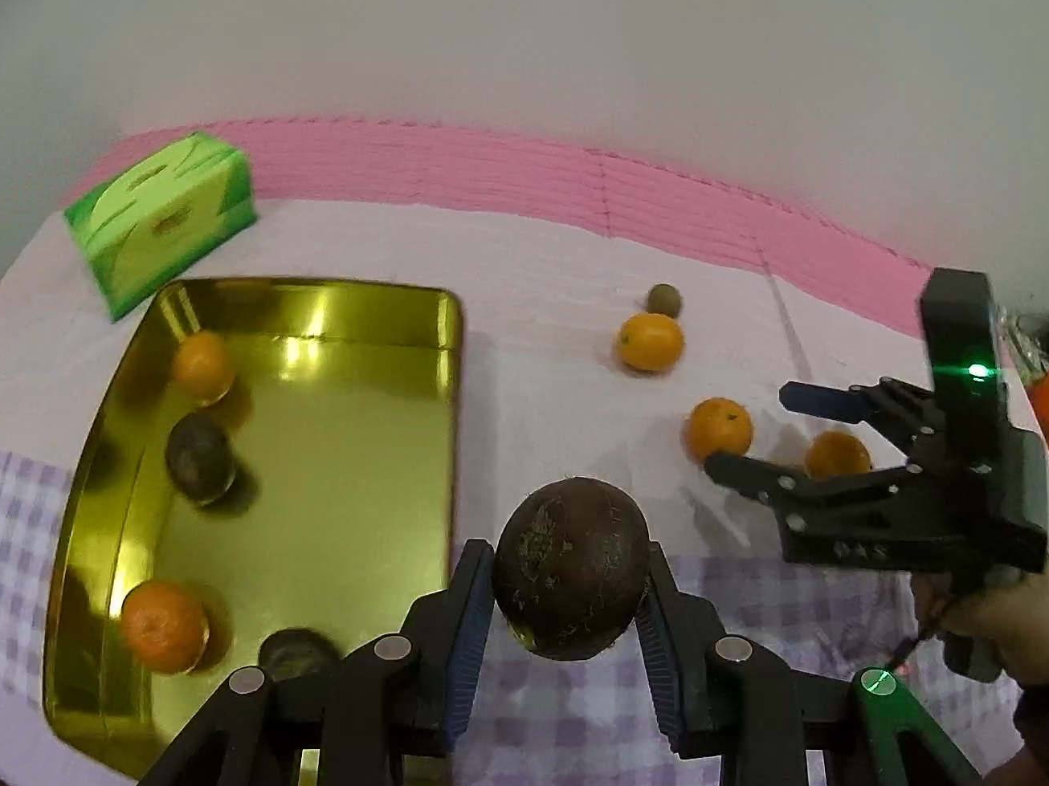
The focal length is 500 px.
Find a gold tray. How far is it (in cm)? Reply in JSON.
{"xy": [332, 528], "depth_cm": 20.7}
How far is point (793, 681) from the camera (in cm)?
6.4
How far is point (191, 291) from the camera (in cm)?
20.4
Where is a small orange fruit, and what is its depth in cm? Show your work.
Pixel: (649, 340)
Edge pixels: (617, 334), (683, 350)
Size in the image = √((683 - 617)² + (350 - 334)²) = 68 px
True size ≈ 4.0 cm
Distance from the camera = focal length × true size / size in the image = 500 × 4.0 / 68 = 29.4 cm
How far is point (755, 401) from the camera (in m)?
0.309
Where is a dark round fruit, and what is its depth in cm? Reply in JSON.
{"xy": [569, 576], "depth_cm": 9.7}
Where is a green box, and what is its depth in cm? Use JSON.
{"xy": [185, 224], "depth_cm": 23.7}
